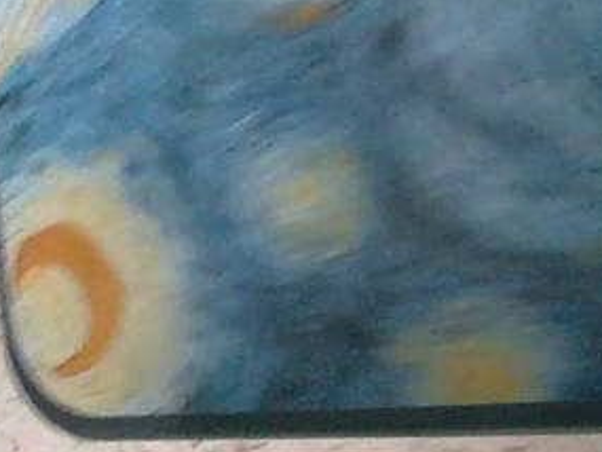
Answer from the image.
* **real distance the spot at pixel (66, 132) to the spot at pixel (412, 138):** 4.7 centimetres
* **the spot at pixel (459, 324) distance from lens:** 8.3 centimetres
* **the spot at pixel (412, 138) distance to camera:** 8.5 centimetres
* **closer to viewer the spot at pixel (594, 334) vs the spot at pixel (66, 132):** the spot at pixel (594, 334)
